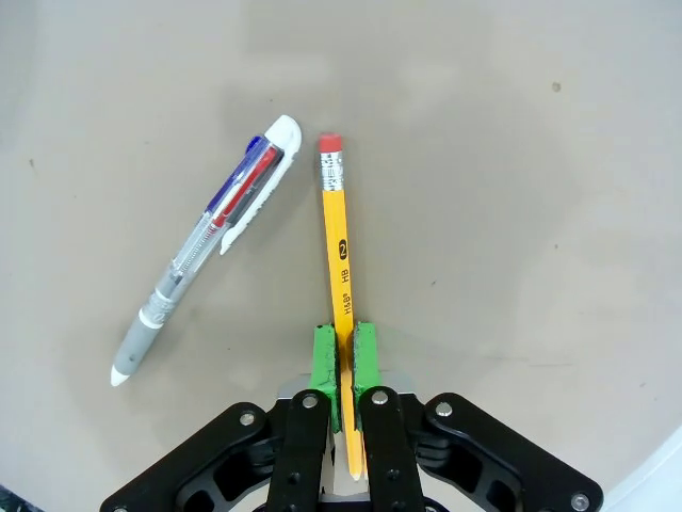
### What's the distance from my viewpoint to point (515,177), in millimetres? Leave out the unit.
123

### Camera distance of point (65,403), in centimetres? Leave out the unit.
17.0

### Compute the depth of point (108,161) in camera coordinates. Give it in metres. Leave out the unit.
0.115

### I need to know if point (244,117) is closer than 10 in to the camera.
yes

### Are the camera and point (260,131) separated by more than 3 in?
yes

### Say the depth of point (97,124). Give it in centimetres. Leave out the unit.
10.9

